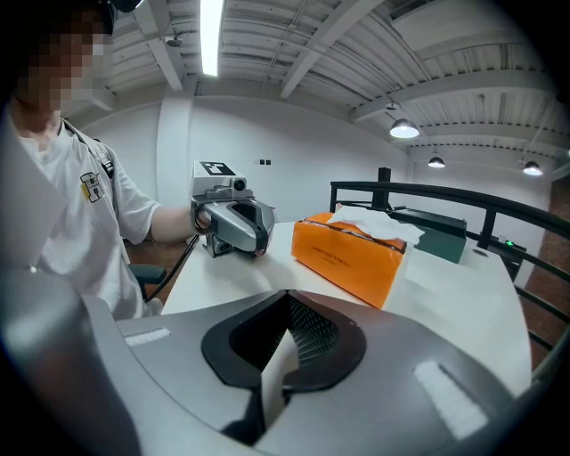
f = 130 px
**How far away from the viewer does the surface at <248, 104> sit?
[A] 1.1 meters
[B] 3.7 meters
[C] 2.0 meters**
[C]

**What's the z-distance of the surface at <305, 129> from the camera?
[A] 1.2 meters
[B] 2.5 meters
[C] 0.8 meters
[D] 1.7 meters**
[B]

**Please tell me the depth of the surface at <282, 138> as seen from the camera.
[A] 4.6 meters
[B] 2.4 meters**
[B]

**is the surface at <215, 285> nearer to camera compared to the surface at <337, 120>
[A] No
[B] Yes**
[B]

**I'm trying to figure out if the surface at <368, 141> or the surface at <186, 194> is closer to the camera. Which?
[A] the surface at <368, 141>
[B] the surface at <186, 194>**
[B]

**How far is it from the surface at <305, 129> over to the surface at <248, 104>?
[A] 1.2 meters
[B] 2.7 meters**
[A]

